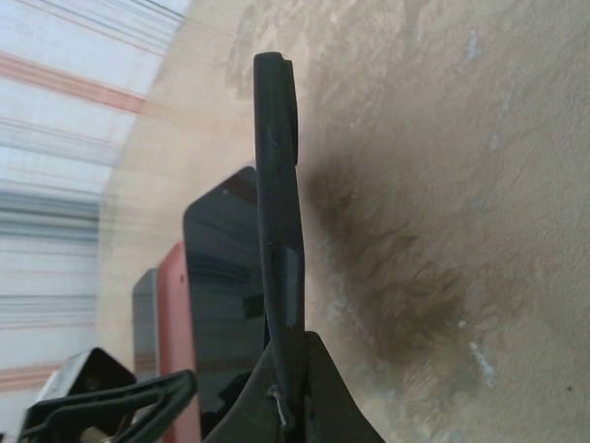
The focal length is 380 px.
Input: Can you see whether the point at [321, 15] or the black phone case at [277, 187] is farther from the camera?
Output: the point at [321, 15]
